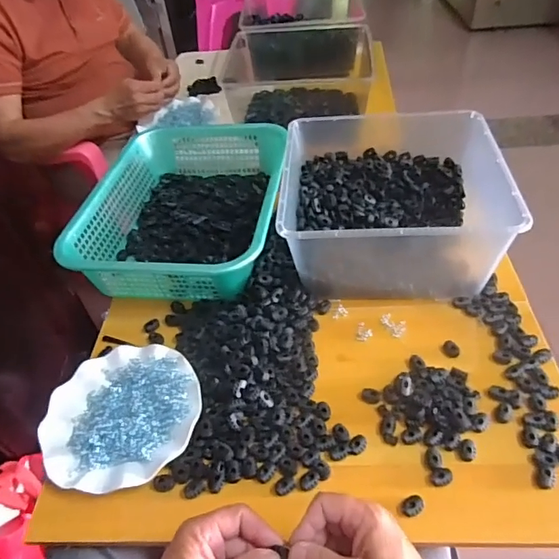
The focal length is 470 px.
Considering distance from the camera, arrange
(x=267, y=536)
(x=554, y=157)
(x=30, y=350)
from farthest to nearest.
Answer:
(x=554, y=157), (x=30, y=350), (x=267, y=536)

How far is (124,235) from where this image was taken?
2.616 ft

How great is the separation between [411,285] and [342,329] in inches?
4.63

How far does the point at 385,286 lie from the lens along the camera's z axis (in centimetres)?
65.1

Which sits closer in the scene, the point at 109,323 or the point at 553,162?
the point at 109,323

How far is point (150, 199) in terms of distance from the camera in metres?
0.869

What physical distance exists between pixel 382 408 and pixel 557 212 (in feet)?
6.035

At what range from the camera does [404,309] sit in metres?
0.655

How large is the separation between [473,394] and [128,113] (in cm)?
88.8

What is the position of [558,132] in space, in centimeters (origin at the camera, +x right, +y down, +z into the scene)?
(112.3, -59.2, 189.7)

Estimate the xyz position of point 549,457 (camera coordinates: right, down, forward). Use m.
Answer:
(0.278, 0.183, 0.485)

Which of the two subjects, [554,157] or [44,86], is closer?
[44,86]

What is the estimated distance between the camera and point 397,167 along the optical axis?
769 mm

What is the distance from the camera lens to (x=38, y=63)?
105.1cm

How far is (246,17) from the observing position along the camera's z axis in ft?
4.296

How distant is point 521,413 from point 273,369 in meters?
0.285

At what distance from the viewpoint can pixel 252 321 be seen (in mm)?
615

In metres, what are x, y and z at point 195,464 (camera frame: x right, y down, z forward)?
(-0.093, 0.203, 0.518)

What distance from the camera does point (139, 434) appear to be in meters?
0.534

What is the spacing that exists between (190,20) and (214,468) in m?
2.395

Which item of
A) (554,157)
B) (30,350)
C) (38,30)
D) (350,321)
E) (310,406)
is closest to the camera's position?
(310,406)

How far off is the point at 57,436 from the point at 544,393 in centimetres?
55.6
